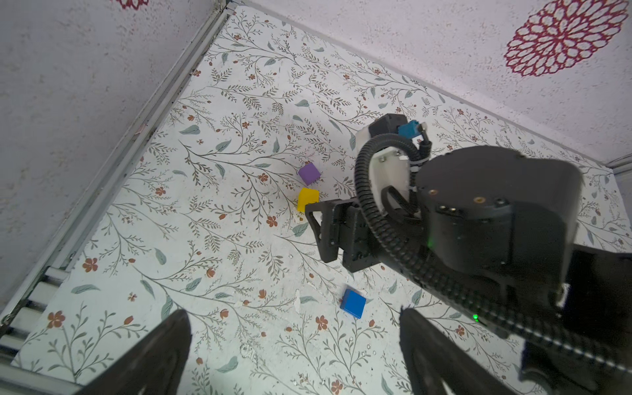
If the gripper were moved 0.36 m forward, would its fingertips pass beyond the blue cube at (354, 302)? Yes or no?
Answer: yes
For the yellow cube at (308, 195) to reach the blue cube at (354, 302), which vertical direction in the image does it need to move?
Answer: down
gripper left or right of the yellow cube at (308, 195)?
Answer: left
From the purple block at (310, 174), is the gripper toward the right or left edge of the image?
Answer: left
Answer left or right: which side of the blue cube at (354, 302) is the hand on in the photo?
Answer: left
